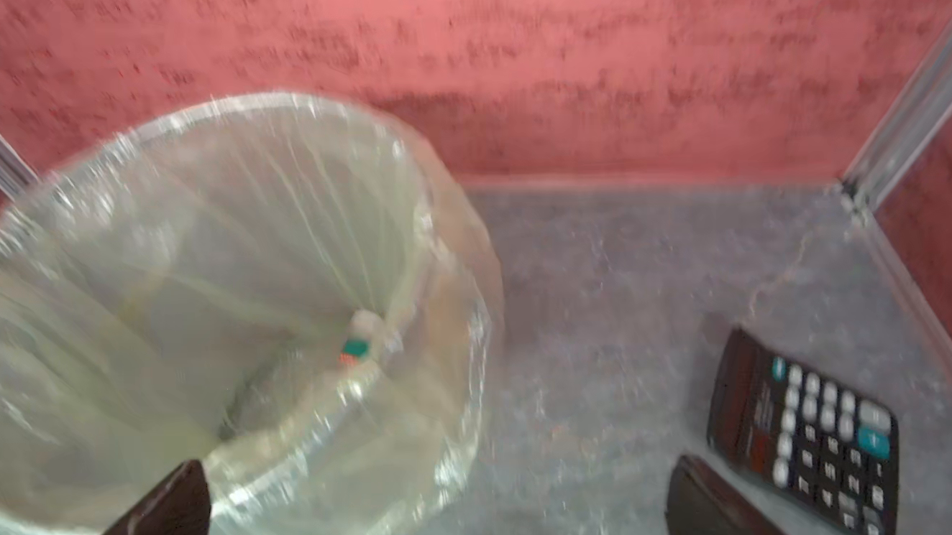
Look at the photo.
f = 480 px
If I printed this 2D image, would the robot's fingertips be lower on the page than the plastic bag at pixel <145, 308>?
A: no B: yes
B
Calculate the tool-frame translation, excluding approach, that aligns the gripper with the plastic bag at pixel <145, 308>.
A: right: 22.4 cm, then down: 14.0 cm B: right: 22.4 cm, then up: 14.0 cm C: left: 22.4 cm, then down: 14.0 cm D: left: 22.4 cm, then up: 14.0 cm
C
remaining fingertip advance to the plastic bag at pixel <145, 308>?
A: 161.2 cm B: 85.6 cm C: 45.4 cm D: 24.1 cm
D
